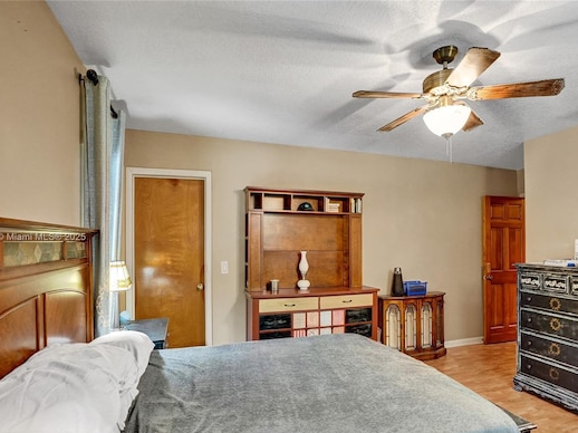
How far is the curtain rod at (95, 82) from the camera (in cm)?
218.2
